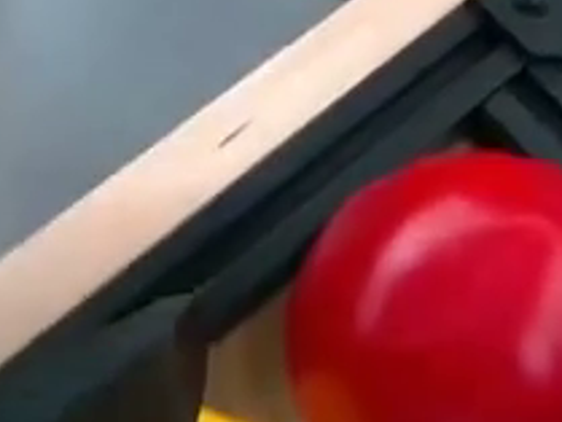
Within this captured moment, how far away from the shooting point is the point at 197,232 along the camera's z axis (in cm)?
18.2

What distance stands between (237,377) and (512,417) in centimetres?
7.2

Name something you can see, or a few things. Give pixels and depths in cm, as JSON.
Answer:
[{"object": "red ball", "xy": [482, 337], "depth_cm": 13.6}]

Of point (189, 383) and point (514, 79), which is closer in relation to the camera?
point (189, 383)

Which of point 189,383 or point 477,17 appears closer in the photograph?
point 189,383

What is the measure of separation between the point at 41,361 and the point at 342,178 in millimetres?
103

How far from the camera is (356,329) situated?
14.6cm

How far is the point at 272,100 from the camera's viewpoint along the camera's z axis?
198 millimetres

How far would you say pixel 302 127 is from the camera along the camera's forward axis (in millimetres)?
188

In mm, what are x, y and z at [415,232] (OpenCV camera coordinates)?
(23, 4, 147)

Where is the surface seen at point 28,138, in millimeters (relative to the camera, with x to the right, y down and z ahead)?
(-293, -88, 1112)

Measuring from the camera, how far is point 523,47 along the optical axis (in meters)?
0.18

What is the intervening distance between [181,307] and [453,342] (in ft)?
0.17

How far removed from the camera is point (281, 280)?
18.9cm

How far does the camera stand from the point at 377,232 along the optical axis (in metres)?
0.15

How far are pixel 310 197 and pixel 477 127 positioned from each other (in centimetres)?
4.0

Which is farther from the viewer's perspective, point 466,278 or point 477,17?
point 477,17

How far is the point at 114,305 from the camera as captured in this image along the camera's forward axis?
180mm
